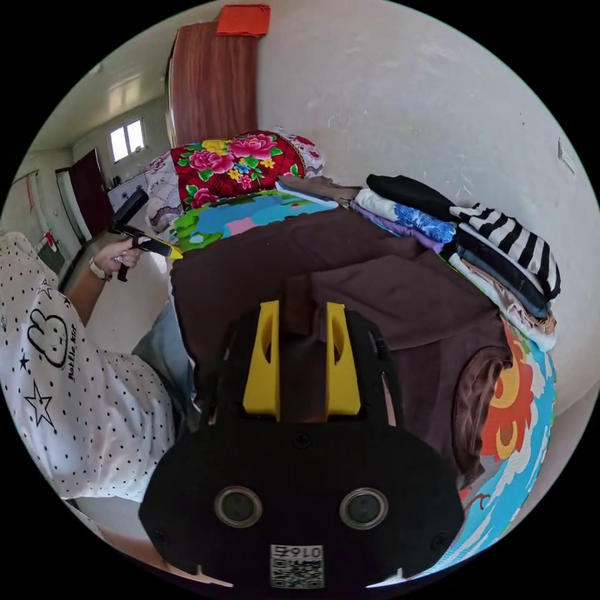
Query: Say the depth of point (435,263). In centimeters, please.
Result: 50.6 cm
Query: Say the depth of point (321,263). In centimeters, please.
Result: 49.2 cm
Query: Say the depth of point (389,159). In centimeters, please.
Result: 83.6 cm
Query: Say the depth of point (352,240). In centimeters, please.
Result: 59.4 cm
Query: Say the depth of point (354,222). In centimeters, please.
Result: 70.6 cm
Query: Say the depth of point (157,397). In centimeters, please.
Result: 33.8 cm
